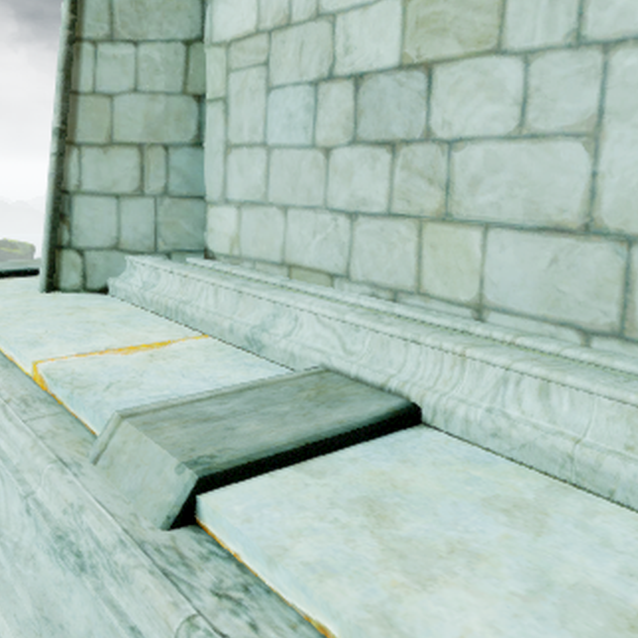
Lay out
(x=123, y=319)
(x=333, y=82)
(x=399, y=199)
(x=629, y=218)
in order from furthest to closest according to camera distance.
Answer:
(x=123, y=319)
(x=333, y=82)
(x=399, y=199)
(x=629, y=218)

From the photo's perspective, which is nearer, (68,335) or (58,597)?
(58,597)

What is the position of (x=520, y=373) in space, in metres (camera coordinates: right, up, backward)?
(0.67, -0.17, -2.31)

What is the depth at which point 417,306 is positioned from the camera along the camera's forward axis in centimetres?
314

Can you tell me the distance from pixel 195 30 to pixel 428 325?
267cm

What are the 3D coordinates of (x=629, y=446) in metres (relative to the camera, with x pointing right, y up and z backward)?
(0.89, -0.36, -2.05)

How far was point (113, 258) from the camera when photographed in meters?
4.50

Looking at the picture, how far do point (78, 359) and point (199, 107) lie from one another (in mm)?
2103

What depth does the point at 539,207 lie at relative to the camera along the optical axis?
262 cm

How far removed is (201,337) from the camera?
139 inches

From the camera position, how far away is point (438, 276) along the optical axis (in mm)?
3023

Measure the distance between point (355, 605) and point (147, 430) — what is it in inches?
37.3

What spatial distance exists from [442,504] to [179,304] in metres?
2.30

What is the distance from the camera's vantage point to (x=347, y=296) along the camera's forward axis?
334 centimetres

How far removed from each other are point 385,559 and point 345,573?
4.8 inches

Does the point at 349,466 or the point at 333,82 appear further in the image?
the point at 333,82

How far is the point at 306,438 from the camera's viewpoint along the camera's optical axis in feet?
7.06

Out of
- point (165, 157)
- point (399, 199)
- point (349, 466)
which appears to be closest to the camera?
point (349, 466)

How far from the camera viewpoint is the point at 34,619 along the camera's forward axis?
70.4 inches

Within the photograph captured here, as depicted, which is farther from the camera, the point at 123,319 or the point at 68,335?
the point at 123,319

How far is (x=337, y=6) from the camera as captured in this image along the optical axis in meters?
3.23

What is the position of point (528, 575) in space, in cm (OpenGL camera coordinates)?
(48, -60, -164)

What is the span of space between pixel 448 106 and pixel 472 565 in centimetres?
196
